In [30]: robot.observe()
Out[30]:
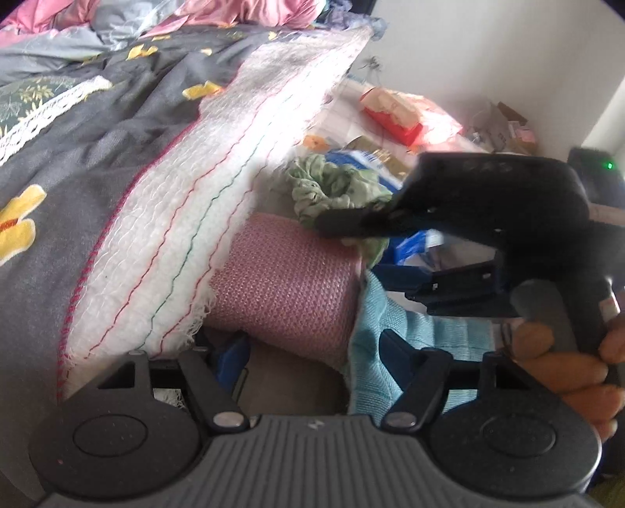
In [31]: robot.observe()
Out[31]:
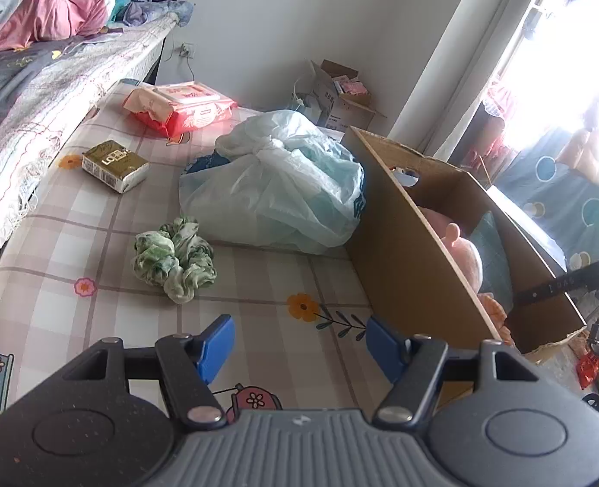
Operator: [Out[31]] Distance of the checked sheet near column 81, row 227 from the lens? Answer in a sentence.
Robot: From where the picture was taken, the checked sheet near column 81, row 227 is about 274 mm away.
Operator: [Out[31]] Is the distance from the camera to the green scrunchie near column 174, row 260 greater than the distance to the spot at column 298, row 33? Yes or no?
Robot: no
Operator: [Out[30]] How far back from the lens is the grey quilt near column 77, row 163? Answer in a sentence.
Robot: The distance between the camera and the grey quilt near column 77, row 163 comes out to 141 mm.
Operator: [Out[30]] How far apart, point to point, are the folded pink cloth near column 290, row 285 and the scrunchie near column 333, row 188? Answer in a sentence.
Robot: The Euclidean distance from the folded pink cloth near column 290, row 285 to the scrunchie near column 333, row 188 measures 76 mm.
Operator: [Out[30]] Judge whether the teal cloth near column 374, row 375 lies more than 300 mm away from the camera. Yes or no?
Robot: no
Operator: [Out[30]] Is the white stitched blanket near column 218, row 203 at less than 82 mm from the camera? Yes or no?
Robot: no
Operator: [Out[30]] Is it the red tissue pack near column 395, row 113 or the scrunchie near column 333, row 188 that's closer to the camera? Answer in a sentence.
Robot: For the red tissue pack near column 395, row 113 versus the scrunchie near column 333, row 188, closer to the camera is the scrunchie.
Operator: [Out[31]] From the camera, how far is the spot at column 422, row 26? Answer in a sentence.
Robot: In camera coordinates, the spot at column 422, row 26 has a depth of 1431 mm.
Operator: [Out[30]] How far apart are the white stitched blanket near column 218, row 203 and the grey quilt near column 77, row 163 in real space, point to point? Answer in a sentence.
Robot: The white stitched blanket near column 218, row 203 and the grey quilt near column 77, row 163 are 116 mm apart.
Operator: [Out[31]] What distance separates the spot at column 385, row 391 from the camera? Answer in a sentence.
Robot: From where the picture was taken, the spot at column 385, row 391 is about 278 mm away.
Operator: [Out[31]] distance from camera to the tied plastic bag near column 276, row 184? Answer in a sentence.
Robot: From the lens, the tied plastic bag near column 276, row 184 is about 325 mm away.
